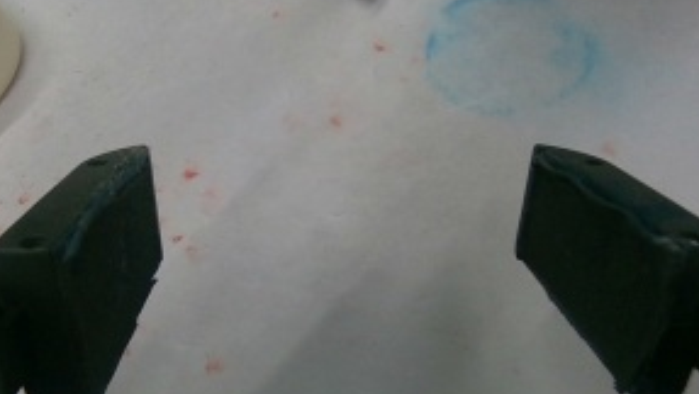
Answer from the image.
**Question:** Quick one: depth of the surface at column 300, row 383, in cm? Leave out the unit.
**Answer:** 12.0

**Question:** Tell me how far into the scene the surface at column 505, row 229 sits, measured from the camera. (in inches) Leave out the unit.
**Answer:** 5.1

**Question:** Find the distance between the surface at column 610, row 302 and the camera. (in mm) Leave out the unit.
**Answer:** 83

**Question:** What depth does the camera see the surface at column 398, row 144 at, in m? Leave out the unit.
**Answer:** 0.147

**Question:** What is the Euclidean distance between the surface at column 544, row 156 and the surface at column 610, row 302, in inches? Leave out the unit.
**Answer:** 1.1

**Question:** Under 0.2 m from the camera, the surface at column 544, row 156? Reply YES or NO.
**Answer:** YES

